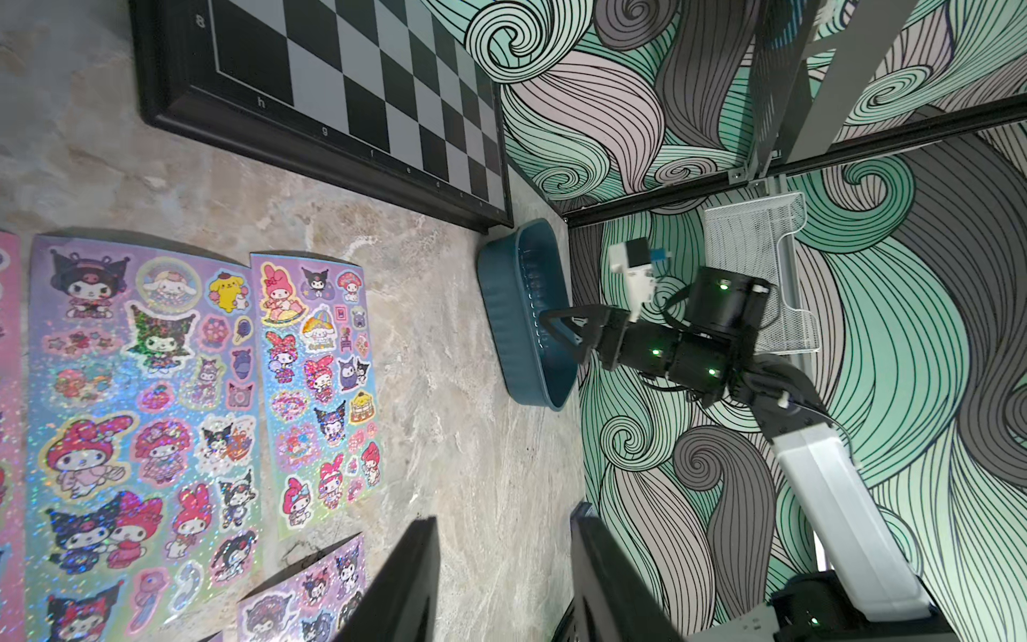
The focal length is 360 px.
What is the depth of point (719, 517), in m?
0.730
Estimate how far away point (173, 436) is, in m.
0.184
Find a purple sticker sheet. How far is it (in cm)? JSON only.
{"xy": [312, 308], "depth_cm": 25.9}
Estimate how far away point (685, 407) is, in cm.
77.0
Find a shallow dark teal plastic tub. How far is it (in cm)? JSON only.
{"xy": [519, 286], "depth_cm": 42.5}
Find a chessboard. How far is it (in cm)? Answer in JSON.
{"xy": [344, 90], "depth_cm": 25.6}
